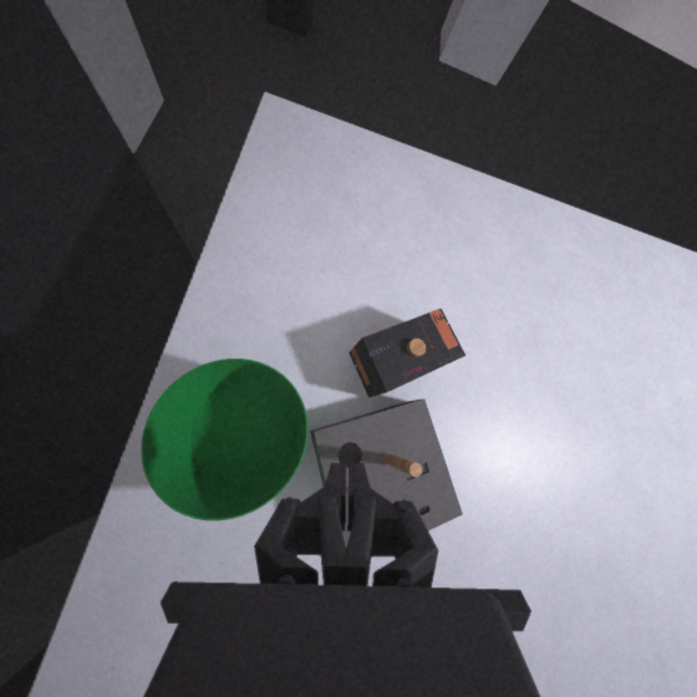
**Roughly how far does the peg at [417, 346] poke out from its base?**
About 0.006 m

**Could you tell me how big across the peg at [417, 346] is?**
About 0.017 m

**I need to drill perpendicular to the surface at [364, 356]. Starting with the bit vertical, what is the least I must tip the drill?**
About 89 degrees

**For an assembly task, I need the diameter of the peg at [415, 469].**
About 0.010 m

